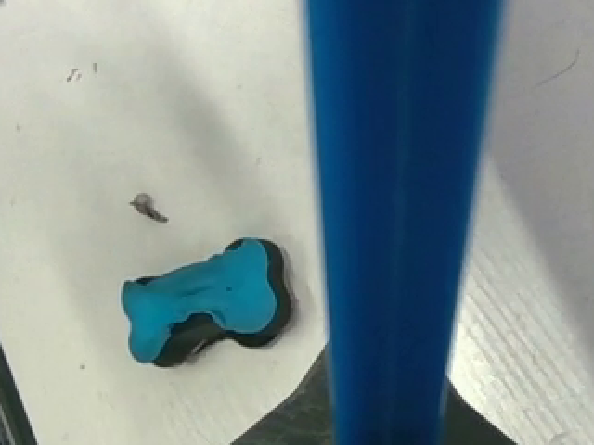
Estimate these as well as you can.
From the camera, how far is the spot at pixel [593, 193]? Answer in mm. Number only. 263
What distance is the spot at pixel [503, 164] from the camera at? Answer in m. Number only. 0.284
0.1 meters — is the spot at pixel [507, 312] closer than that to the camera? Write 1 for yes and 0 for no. 0
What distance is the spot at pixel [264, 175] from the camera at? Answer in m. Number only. 0.344
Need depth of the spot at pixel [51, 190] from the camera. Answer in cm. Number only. 41.9
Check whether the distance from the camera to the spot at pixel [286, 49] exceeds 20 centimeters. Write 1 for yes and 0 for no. 1
